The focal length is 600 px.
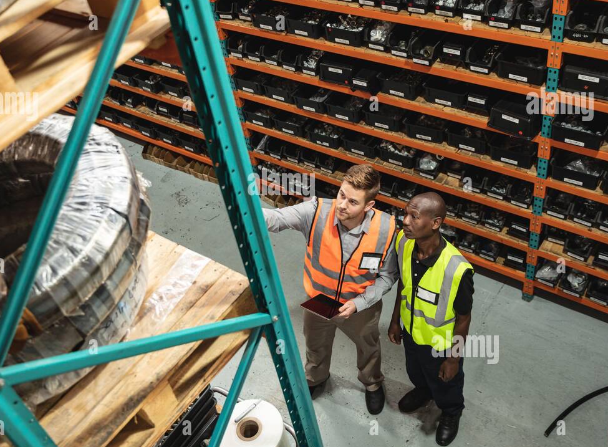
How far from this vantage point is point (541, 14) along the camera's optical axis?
4.24 metres

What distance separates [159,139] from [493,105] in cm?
435

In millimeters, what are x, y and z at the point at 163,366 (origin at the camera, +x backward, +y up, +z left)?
(-2158, -512, 504)

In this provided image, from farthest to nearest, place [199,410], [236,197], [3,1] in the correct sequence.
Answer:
[199,410] → [236,197] → [3,1]

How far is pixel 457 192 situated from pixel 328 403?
2.12 meters

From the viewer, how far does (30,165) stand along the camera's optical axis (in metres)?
2.15

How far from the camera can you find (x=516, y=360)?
502 cm

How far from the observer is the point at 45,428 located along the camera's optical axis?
6.51 feet

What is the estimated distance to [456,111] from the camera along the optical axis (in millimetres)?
4928

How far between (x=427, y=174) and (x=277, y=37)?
1.84 m

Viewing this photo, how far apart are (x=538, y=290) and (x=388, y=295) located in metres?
1.35

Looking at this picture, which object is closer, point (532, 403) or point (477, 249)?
point (532, 403)

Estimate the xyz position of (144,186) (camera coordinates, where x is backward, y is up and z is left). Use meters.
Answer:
(-2.23, 0.14, 0.59)

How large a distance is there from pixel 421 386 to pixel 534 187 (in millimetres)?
1828

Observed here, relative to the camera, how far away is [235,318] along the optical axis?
2.37 meters

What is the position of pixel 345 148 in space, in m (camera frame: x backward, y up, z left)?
(-5.90, 0.74, -0.40)

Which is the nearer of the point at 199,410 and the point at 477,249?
the point at 199,410

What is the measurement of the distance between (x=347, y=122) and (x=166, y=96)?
8.41 feet

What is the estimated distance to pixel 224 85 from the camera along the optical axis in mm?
1863

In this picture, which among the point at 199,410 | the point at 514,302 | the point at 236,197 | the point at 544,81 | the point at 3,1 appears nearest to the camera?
the point at 3,1

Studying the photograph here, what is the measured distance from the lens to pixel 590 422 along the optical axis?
4591 mm

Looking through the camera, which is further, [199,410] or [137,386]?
[199,410]

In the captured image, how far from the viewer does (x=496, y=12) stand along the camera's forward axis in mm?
4334
